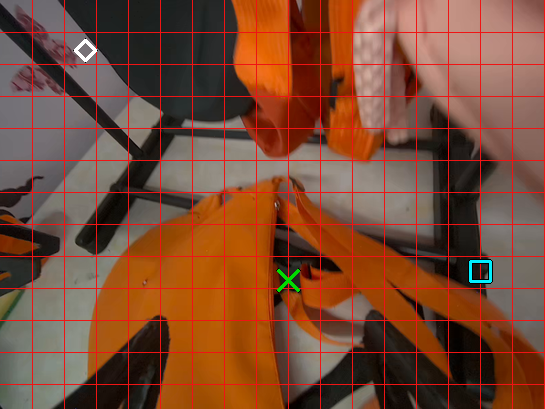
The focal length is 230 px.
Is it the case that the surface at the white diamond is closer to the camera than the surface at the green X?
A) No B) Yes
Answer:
A
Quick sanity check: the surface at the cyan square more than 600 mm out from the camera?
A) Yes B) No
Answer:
B
